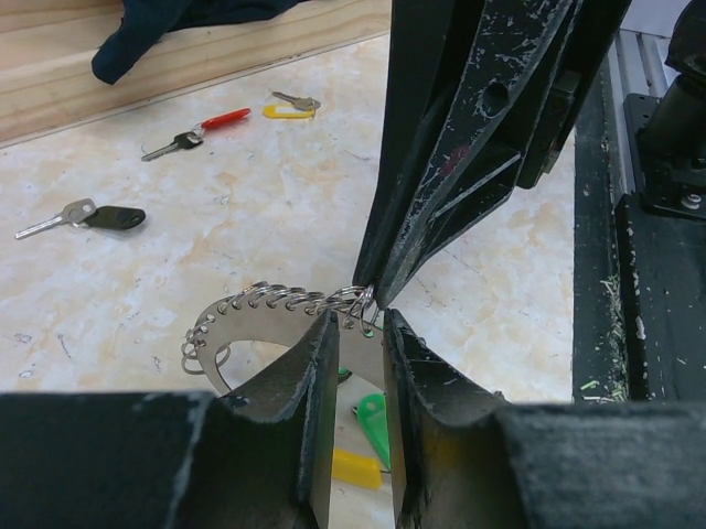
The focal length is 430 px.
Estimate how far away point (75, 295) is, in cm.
26.7
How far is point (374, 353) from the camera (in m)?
0.165
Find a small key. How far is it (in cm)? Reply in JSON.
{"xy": [79, 209], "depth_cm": 31.4}
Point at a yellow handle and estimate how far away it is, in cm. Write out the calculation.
Position in the image: (356, 468)
Opposite edges: (353, 483), (360, 456)
Span in pixels = √((360 - 353)² + (483 - 456)²) = 28 px
Real span ≈ 1.3 cm
Distance = focal length · real span / span in pixels = 430 · 1.3 / 28 = 20.0 cm
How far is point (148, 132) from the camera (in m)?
0.383
